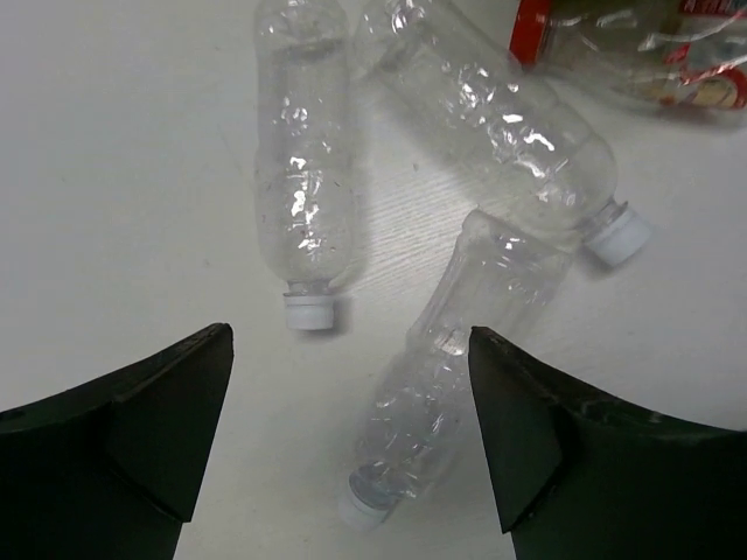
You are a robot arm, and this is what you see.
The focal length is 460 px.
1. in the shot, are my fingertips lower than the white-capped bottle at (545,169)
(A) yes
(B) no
A
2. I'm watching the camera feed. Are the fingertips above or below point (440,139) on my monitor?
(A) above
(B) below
B
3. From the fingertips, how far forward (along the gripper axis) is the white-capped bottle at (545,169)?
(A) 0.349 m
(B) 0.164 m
B
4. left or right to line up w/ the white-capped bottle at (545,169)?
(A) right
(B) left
A
